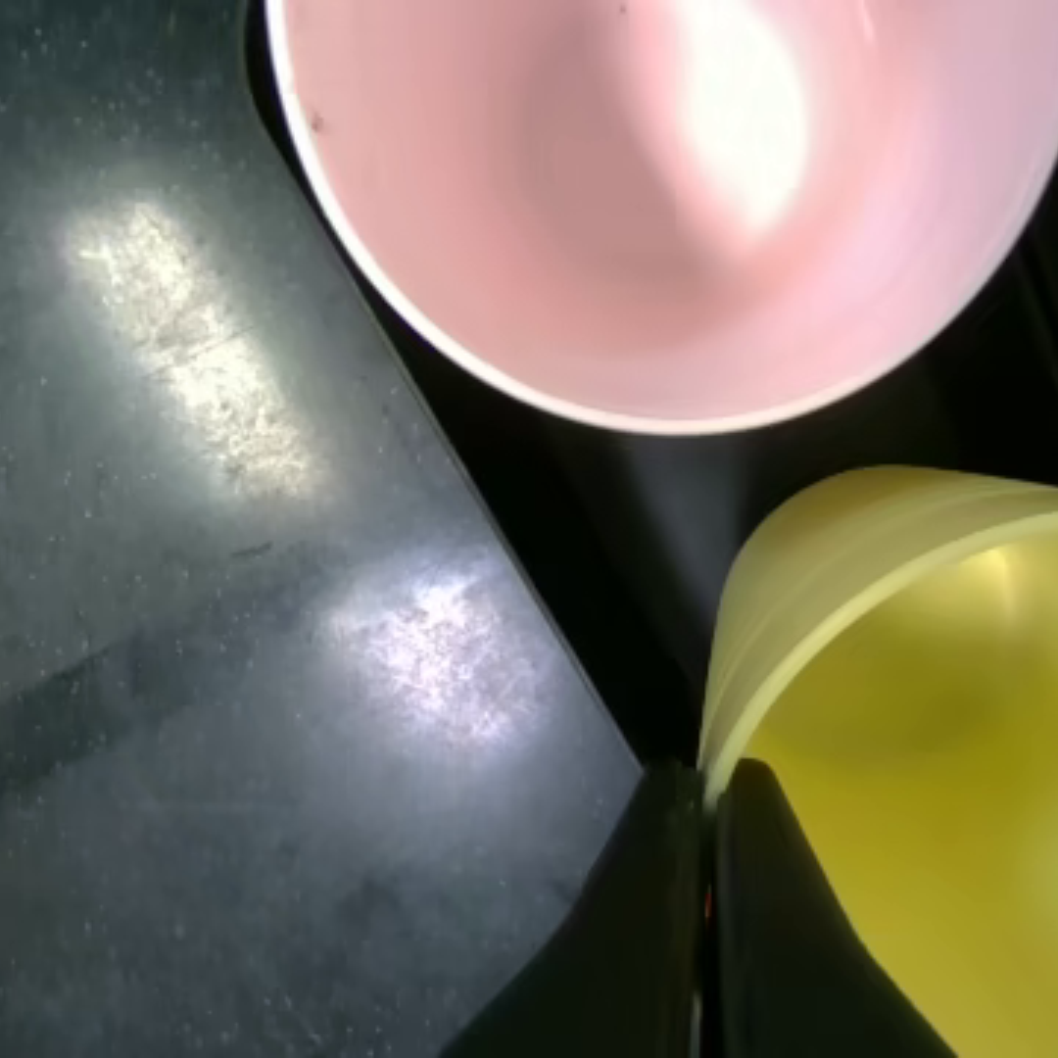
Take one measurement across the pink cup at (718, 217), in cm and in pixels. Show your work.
Actual size ~ 6.6 cm
Edge pixels: (330, 217), (1024, 217)
Apparent size = 1024 - 330 = 694 px
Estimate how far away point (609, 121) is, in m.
0.16
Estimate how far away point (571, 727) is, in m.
0.20
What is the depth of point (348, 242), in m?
0.09
